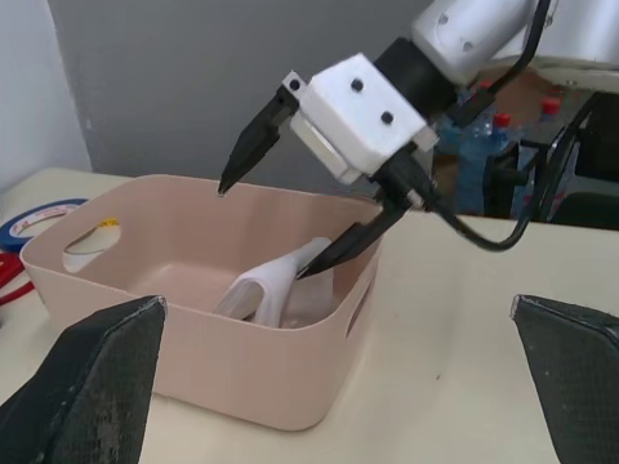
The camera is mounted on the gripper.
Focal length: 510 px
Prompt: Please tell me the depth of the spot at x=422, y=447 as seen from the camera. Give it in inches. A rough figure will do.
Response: About 12 in

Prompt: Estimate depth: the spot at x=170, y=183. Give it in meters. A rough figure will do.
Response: About 0.44 m

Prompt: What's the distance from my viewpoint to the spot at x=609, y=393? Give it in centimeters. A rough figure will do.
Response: About 7 cm

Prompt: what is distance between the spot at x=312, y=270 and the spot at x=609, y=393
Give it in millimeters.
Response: About 273 mm

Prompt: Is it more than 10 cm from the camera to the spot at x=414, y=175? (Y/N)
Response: Y

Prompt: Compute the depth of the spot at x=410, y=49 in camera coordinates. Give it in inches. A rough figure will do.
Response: About 11 in

